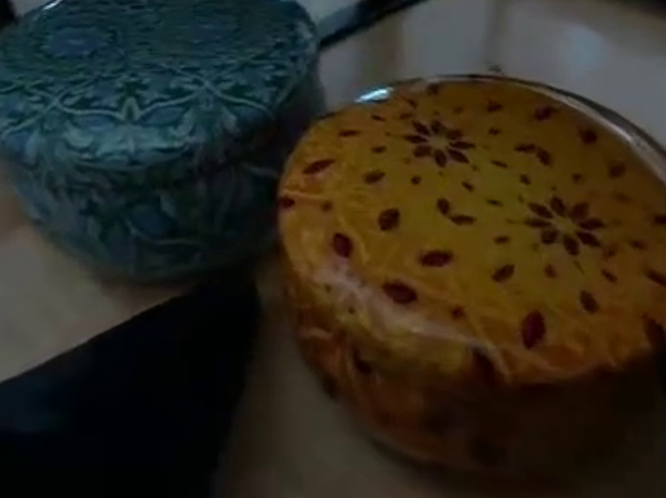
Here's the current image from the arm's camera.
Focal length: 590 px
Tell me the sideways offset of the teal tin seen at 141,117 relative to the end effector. The left-right offset of the teal tin seen at 141,117 with respect to the end effector is 54 millimetres left.
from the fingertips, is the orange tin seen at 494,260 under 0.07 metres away Yes
